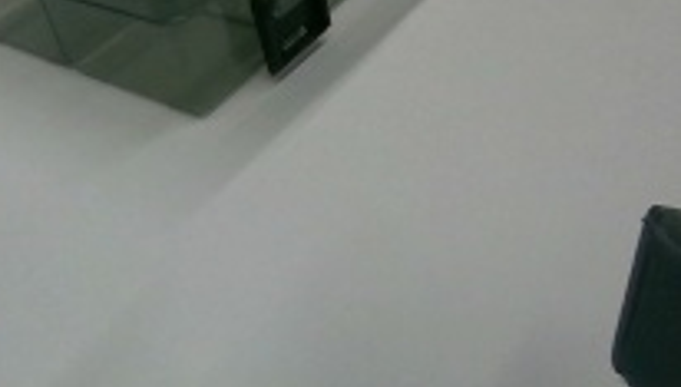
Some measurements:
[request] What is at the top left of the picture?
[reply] It is a greenish-grey, see-through object with straight edges, perhaps a clear box.
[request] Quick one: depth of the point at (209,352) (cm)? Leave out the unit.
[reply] 15.2
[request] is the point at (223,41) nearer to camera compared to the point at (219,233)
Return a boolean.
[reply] False
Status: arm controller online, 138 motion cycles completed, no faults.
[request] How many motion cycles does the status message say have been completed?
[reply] 138 cycles
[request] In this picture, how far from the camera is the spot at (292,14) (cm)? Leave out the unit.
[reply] 21.7
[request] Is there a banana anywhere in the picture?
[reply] No
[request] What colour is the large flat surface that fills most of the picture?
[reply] Light grey
